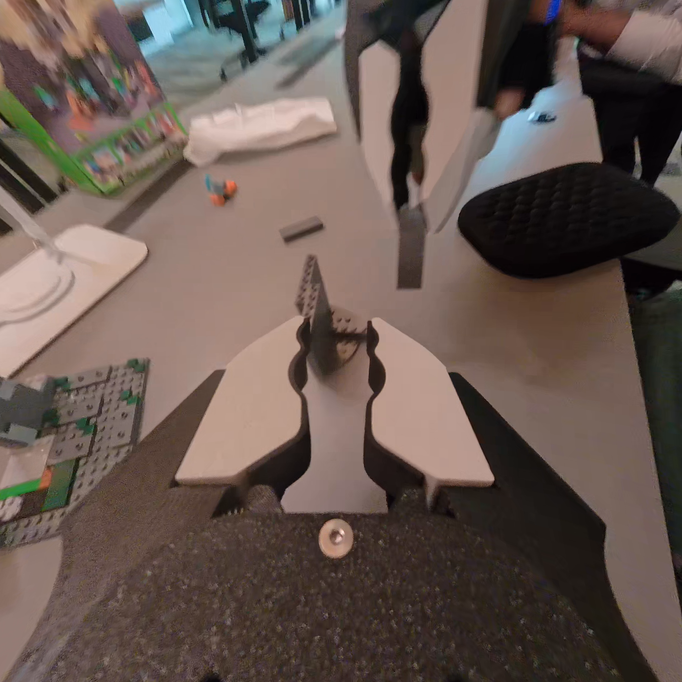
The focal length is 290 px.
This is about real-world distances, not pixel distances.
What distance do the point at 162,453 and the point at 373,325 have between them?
0.082 meters

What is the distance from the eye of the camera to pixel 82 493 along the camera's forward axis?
0.202 m

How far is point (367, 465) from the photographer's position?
0.077 meters

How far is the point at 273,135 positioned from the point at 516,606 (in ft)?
1.815

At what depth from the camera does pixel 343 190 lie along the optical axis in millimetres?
376

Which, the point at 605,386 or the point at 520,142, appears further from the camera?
the point at 520,142

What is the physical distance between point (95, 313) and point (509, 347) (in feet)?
1.340

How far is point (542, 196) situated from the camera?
289 mm

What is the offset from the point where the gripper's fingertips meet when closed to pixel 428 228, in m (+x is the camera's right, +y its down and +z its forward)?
(0.050, -0.054, 0.018)

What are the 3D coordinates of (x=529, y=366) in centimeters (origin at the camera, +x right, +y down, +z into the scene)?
(14.3, 1.9, 21.7)

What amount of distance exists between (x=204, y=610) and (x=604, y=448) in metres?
0.237

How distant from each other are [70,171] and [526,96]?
1.932ft

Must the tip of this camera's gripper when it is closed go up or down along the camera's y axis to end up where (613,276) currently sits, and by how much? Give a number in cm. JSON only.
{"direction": "up", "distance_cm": 4.7}

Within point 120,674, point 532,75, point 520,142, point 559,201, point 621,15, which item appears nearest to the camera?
point 120,674

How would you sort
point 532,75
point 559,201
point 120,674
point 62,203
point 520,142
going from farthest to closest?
point 62,203, point 520,142, point 559,201, point 532,75, point 120,674

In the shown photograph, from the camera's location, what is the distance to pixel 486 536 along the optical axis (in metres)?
0.050

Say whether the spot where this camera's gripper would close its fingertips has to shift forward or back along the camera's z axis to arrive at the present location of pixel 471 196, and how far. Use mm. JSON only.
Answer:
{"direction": "forward", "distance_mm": 190}

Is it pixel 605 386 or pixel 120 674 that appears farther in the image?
pixel 605 386

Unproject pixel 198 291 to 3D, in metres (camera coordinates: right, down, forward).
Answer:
(-0.154, -0.053, 0.307)

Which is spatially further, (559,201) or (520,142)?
(520,142)

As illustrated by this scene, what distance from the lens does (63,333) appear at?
0.979ft

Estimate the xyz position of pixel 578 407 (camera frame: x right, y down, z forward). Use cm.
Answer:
(16.4, 4.6, 19.7)

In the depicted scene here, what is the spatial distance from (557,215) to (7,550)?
51.0 centimetres

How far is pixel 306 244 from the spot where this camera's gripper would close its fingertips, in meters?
0.212

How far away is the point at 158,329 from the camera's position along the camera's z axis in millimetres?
285

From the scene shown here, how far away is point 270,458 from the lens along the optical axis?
0.066m

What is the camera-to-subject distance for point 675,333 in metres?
0.203
